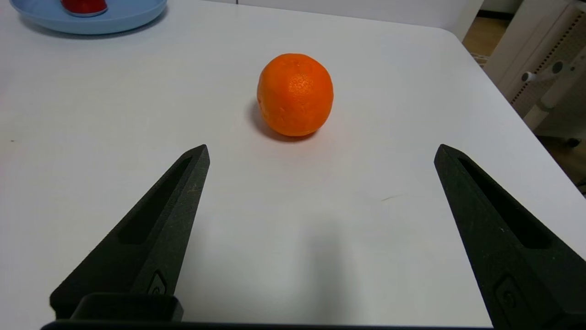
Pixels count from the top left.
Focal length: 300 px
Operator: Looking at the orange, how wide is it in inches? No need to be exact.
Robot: 3
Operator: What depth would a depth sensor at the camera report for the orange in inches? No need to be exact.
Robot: 10
